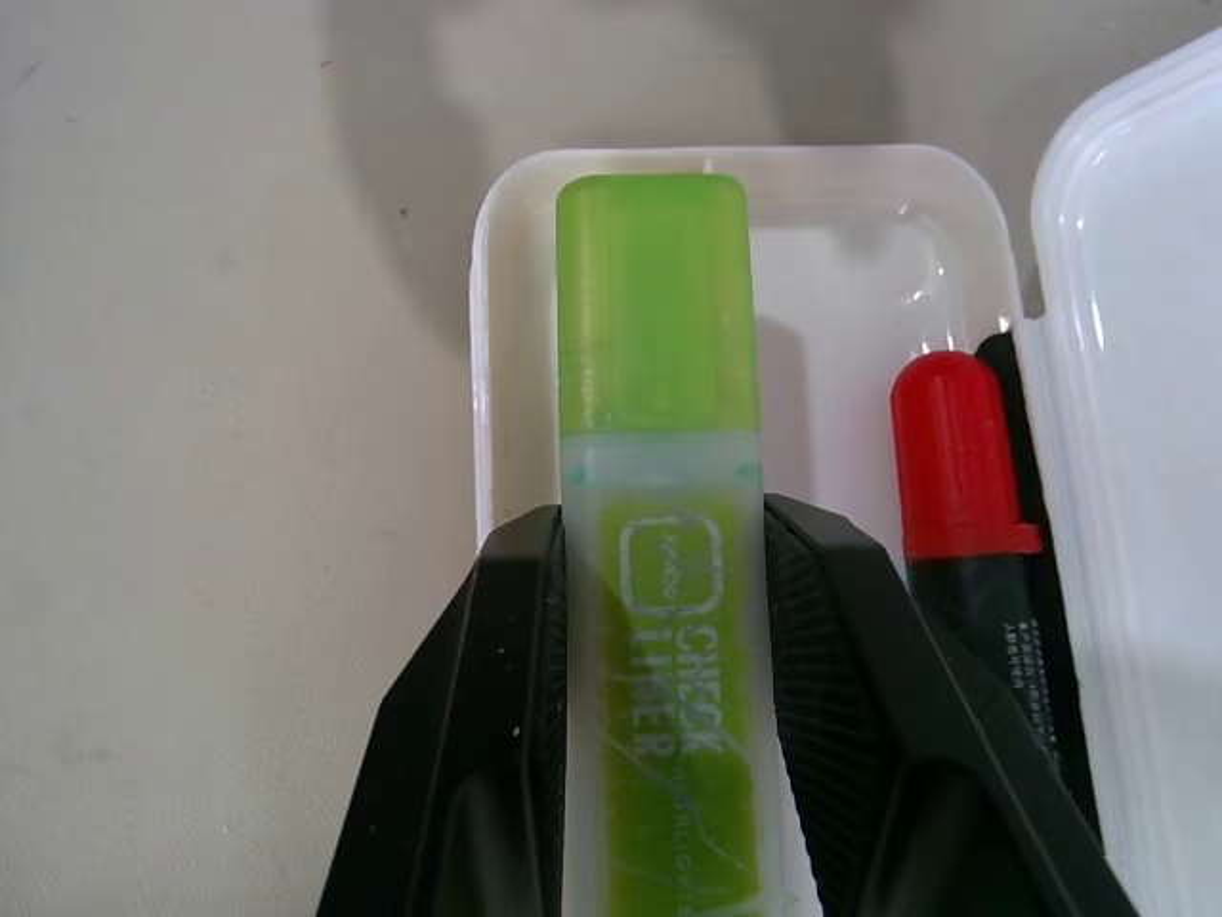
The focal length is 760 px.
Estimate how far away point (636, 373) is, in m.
0.092
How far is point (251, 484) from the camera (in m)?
0.130
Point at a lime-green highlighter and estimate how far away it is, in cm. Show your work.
Pixel: (673, 810)
Opposite edges: (566, 547), (763, 545)
Span in the image = sqrt((763 - 566)^2 + (547 - 545)^2) = 197 px
Real span: about 2.3 cm
Depth = focal length * real span / span in the image = 760 * 2.3 / 197 = 8.9 cm
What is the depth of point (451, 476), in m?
0.132
